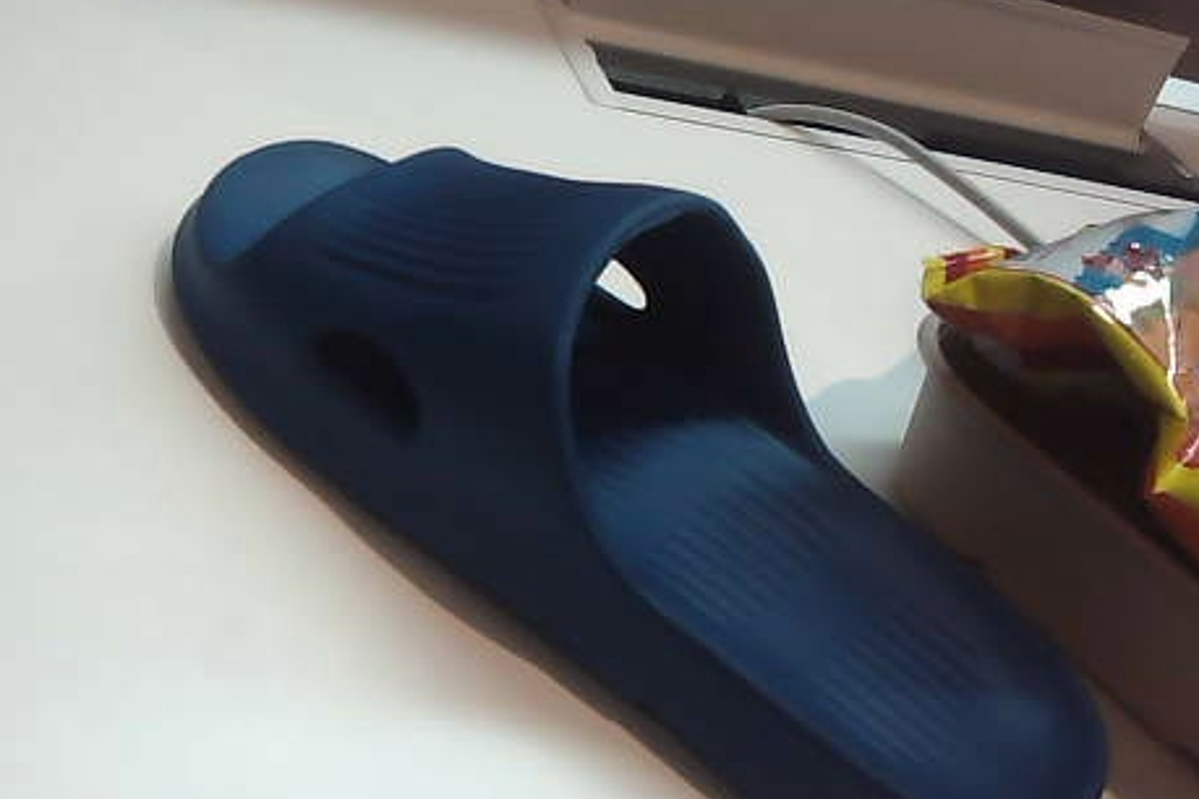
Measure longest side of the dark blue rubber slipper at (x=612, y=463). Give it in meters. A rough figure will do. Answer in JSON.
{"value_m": 0.27}
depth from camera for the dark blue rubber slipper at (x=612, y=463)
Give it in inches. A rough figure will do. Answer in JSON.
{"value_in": 11}
